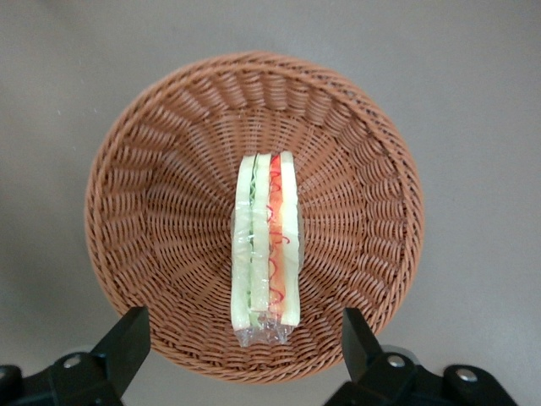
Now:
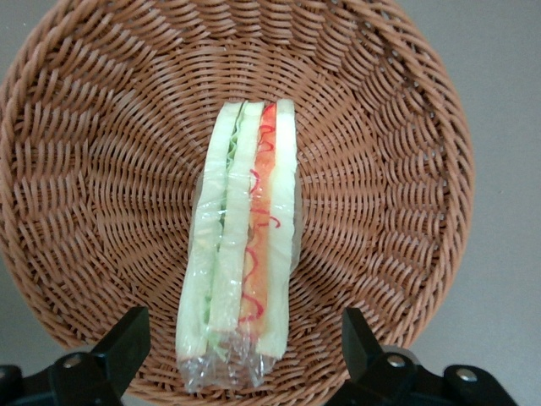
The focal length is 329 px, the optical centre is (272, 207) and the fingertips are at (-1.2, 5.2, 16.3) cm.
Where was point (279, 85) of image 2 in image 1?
[280, 139]
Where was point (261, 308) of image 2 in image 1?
[282, 296]
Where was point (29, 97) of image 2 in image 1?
[111, 166]
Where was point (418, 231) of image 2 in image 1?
[389, 236]
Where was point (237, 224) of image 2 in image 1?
[261, 243]
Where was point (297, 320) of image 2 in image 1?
[308, 309]
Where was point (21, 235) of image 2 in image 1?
[108, 261]
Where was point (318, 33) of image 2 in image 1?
[305, 103]
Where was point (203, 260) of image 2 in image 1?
[243, 269]
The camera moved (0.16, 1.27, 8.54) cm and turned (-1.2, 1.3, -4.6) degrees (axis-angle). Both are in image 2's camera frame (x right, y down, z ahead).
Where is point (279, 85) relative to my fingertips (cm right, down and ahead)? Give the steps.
Same point in image 1: (280, 139)
Lens distortion: small
Corrected for the turn = (280, 139) rotated by (1.2, -1.3, 4.6) degrees = (278, 132)
Disparity in y = 132 - 85 = 47 px
Pixels from centre = 132 - 207 = -75 px
Depth = (focal length * move down - pixels from centre * move ahead) / disparity = (329 * 1.27 - (-75) * 8.54) / 47 = (417.83 - (-640.5)) / 47 = 1058.33 / 47 = 22.5 cm
Right of the camera = (x - centre x) * depth / focal length = (279 - 272) * 22.5 / 329 = 0.5 cm
Down from the camera = (y - centre y) * depth / focal length = (85 - 207) * 22.5 / 329 = -8.3 cm
From the fingertips = (right, down, depth) - fingertips = (0.5, -8.3, 22.5) - (-1.2, 5.2, 16.3) = (1.7, -13.5, 6.2) cm
Between the fingers? no
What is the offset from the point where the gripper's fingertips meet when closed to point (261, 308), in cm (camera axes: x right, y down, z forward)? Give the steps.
Same point in image 1: (282, 296)
Lens distortion: small
Corrected for the turn = (282, 296) rotated by (1.2, -1.3, 4.6) degrees = (268, 289)
Disparity in y = 289 - 308 = -19 px
Pixels from centre = 289 - 207 = 82 px
Depth = (focal length * move down - pixels from centre * move ahead) / disparity = (329 * 1.27 - 82 * 8.54) / (-19) = (417.83 - 700.28) / (-19) = -282.45 / (-19) = 14.9 cm
Right of the camera = (x - centre x) * depth / focal length = (261 - 272) * 14.9 / 329 = -0.5 cm
Down from the camera = (y - centre y) * depth / focal length = (308 - 207) * 14.9 / 329 = 4.6 cm
From the fingertips = (right, down, depth) - fingertips = (-0.5, 4.6, 14.9) - (-1.2, 5.2, 16.3) = (0.7, -0.6, -1.4) cm
Between the fingers? yes
